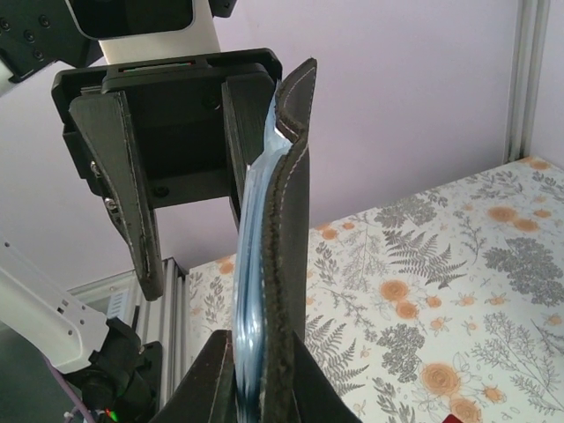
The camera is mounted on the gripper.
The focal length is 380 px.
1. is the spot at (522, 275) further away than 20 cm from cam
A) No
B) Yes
B
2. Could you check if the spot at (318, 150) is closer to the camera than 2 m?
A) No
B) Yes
B
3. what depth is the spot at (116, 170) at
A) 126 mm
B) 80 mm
A
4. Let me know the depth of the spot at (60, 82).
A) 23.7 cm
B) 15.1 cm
B
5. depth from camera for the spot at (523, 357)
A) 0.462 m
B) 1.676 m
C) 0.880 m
A
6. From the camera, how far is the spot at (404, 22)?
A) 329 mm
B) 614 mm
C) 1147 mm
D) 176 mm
B
